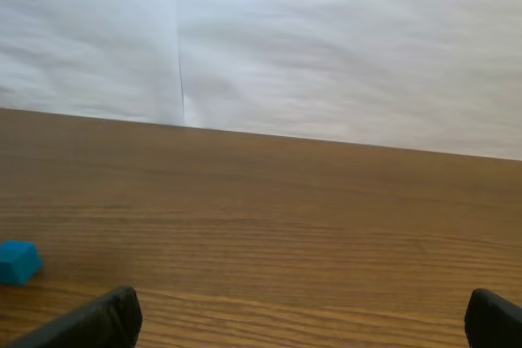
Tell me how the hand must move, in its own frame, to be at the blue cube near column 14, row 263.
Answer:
251mm to the left, 119mm down, 148mm forward.
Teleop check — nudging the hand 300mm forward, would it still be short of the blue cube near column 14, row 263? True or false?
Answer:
False.
